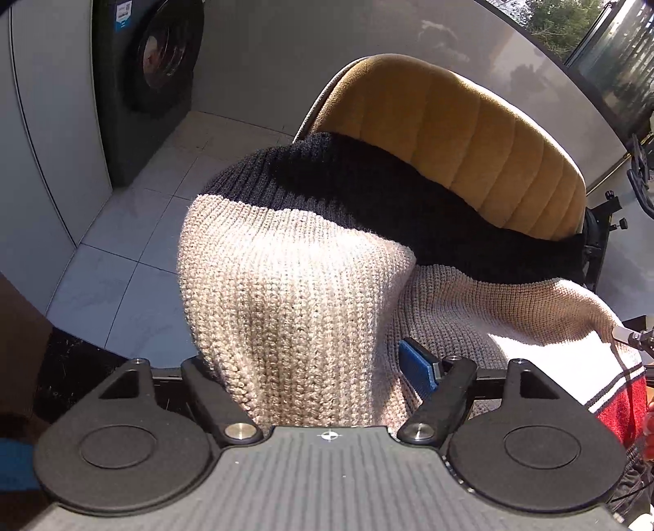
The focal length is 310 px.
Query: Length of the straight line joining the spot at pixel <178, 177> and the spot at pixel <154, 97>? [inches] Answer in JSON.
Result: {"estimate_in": 12.8}
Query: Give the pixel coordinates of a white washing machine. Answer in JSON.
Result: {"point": null}
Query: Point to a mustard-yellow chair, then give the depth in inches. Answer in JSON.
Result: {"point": [450, 135], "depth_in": 8.5}
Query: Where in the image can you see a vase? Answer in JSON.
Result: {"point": null}
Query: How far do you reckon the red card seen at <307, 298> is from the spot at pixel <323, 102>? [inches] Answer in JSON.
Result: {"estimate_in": null}
